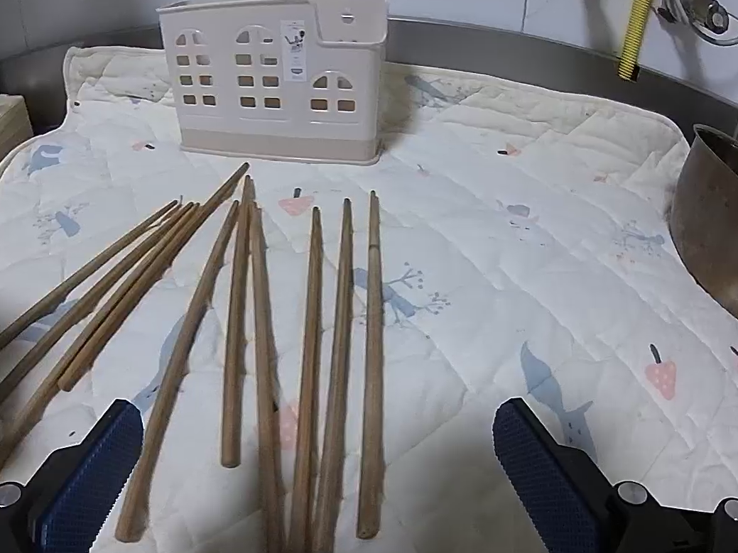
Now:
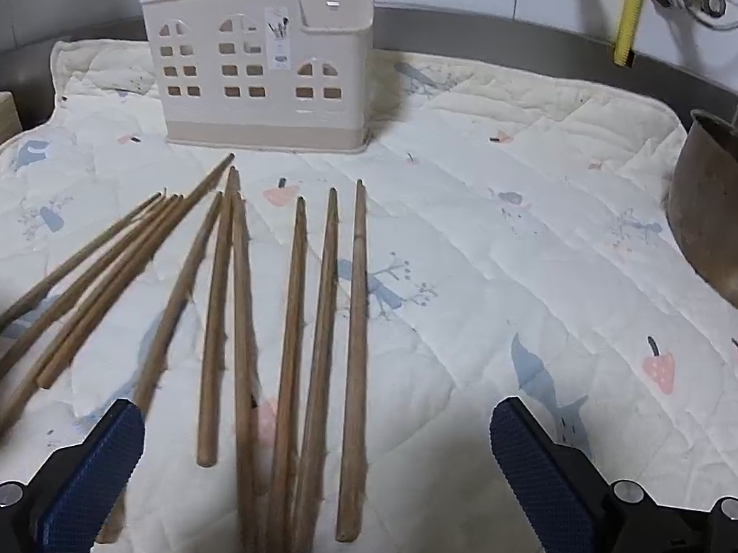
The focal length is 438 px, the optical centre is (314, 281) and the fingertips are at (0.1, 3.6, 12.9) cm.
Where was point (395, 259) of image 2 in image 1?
[409, 269]
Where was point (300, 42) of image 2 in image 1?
[316, 55]
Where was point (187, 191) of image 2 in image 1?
[203, 199]
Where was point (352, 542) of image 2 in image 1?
[372, 539]
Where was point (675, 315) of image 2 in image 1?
[677, 324]
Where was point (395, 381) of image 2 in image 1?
[411, 386]
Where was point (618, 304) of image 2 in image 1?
[621, 313]
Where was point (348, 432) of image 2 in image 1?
[367, 434]
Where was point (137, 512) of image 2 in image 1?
[160, 512]
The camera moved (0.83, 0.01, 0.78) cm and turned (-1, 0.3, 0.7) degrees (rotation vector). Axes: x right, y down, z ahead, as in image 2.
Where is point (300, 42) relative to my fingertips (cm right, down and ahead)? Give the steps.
Same point in image 1: (316, 55)
Lens distortion: too large to triangulate
Depth by eye ≈ 29.2 cm
Right of the camera ≈ -1.0 cm
Down from the camera ≈ -17.8 cm
From the fingertips = (right, down, depth) − fingertips = (-1.0, -17.8, 29.2) − (0.1, 3.6, 12.9) = (-1.1, -21.4, 16.3) cm
Between the fingers? no
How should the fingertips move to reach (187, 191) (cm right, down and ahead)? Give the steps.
Same point in image 1: (203, 199)
Lens distortion: too large to triangulate
Depth by eye ≈ 32.1 cm
Right of the camera ≈ -9.7 cm
Down from the camera ≈ -6.9 cm
From the fingertips = (right, down, depth) − fingertips = (-9.7, -6.9, 32.1) − (0.1, 3.6, 12.9) = (-9.8, -10.5, 19.2) cm
Between the fingers? no
